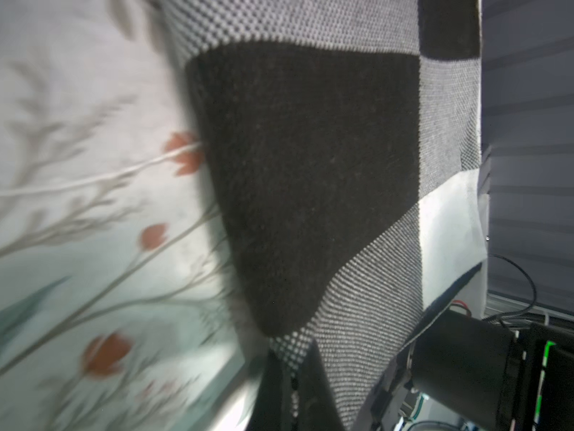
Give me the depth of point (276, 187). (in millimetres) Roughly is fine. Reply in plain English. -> I'd estimate 76 millimetres.
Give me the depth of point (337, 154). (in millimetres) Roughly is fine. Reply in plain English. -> I'd estimate 91 millimetres.
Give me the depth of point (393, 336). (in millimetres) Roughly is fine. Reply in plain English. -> I'd estimate 135 millimetres.
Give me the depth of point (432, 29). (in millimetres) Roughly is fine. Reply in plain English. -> I'd estimate 130 millimetres.
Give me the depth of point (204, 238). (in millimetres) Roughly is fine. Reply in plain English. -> I'd estimate 80 millimetres.
